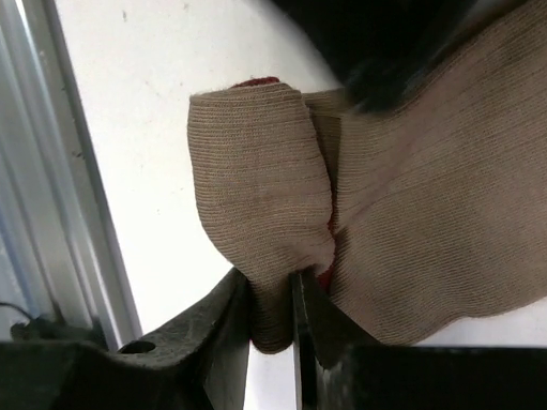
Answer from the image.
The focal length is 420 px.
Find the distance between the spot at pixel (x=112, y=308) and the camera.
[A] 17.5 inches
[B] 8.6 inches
[B]
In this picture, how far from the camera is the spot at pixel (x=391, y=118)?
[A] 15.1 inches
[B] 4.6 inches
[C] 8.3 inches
[B]
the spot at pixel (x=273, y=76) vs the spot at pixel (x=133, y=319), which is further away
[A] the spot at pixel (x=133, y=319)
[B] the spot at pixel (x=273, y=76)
[A]
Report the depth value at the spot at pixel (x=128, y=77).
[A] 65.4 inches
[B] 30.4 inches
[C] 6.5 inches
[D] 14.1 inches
[C]
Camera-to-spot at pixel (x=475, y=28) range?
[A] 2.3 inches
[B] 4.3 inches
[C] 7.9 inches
[B]
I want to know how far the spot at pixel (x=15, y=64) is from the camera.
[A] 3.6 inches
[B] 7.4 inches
[B]
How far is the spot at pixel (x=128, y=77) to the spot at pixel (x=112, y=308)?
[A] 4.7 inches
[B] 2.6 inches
[A]
